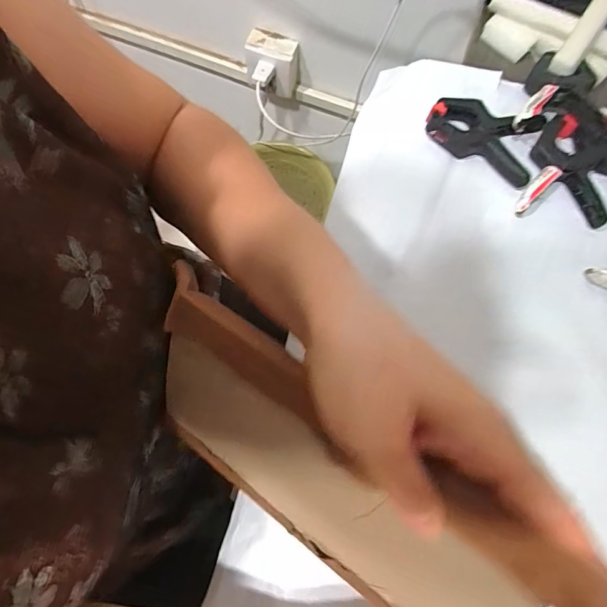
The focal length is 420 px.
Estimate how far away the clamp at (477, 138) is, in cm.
39.2
